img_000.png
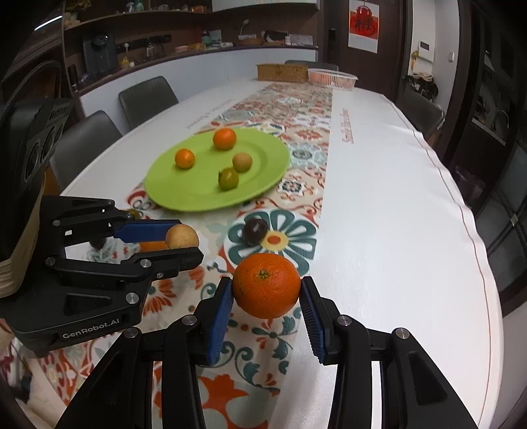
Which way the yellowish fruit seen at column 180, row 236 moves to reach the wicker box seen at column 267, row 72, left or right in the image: right.
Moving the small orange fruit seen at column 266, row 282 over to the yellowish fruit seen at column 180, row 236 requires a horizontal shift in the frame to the left.
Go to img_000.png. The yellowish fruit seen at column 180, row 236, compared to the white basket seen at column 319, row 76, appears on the left side in the image.
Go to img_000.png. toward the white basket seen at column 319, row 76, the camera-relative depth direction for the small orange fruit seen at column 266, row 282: farther
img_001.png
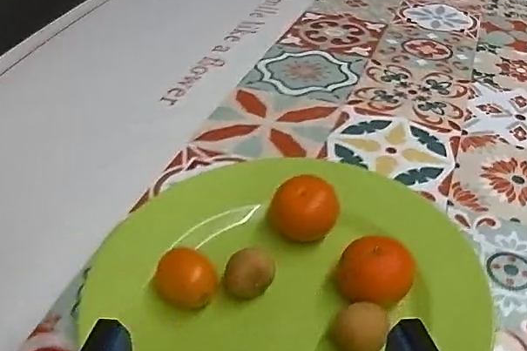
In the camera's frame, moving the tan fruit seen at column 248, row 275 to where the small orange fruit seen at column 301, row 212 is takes 3 centimetres right, 3 centimetres up and 2 centimetres forward.
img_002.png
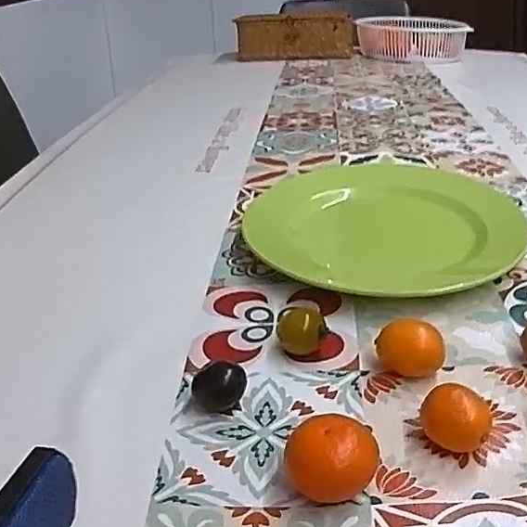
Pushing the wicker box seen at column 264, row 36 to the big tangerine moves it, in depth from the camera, closer
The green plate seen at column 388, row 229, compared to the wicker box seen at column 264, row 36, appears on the right side in the image.
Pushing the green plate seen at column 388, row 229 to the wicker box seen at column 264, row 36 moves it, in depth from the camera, farther
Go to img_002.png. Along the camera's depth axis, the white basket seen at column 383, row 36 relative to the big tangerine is farther.
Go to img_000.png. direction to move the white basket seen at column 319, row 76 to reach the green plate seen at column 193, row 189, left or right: left
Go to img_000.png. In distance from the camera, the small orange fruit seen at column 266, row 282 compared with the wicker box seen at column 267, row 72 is closer.
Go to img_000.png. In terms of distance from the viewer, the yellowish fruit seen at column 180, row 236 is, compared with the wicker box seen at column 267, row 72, closer.
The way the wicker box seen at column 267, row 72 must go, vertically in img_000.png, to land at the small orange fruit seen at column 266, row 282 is down.
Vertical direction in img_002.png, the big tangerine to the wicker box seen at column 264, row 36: up.
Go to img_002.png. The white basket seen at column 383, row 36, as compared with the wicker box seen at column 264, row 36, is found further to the right in the image.
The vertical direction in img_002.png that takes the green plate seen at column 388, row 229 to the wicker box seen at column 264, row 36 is up.
